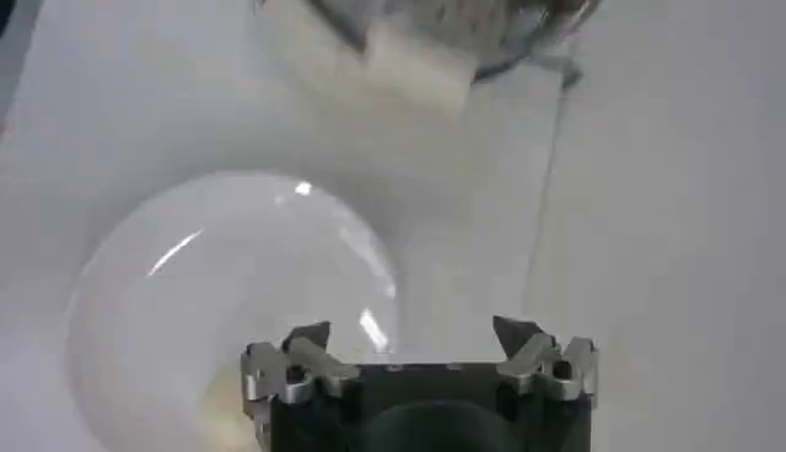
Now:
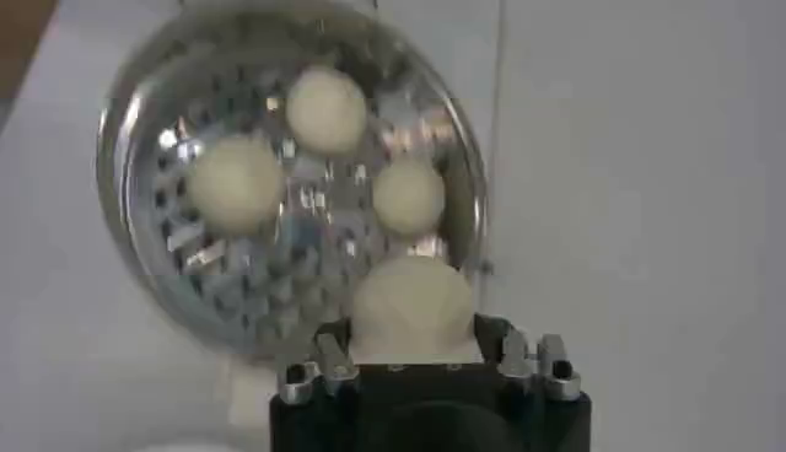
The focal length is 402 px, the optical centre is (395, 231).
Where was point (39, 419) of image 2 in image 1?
[152, 140]
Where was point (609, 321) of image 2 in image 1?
[715, 108]
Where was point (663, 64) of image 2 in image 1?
out of view
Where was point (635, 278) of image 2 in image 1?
[759, 56]
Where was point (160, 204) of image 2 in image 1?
out of view
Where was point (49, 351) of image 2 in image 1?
[156, 79]
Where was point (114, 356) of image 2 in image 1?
[214, 97]
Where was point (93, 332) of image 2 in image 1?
[195, 69]
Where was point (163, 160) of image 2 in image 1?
out of view
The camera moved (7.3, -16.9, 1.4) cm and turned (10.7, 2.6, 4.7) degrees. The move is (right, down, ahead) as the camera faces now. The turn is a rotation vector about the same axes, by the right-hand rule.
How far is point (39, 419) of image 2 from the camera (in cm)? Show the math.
In image 1: (152, 140)
Lens distortion: small
Corrected for the turn = (152, 140) rotated by (-10.7, -2.6, -4.7) degrees = (128, 236)
Parallax in y = 236 - 419 = -183 px
Pixels from centre = 236 - 231 = 5 px
Depth = (focal length * move down - pixels from centre * move ahead) / parallax = (402 * (-16.9) - 5 * 1.4) / (-183) = (-6793.8 - 7) / (-183) = -6800.8 / (-183) = 37.2 cm
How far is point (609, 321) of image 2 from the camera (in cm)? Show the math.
In image 1: (715, 108)
Lens distortion: small
Corrected for the turn = (715, 108) rotated by (-10.7, -2.6, -4.7) degrees = (666, 166)
Parallax in y = 166 - 321 = -155 px
Pixels from centre = 166 - 231 = -65 px
Depth = (focal length * move down - pixels from centre * move ahead) / parallax = (402 * (-16.9) - (-65) * 1.4) / (-155) = (-6793.8 - (-91)) / (-155) = -6702.8 / (-155) = 43.2 cm
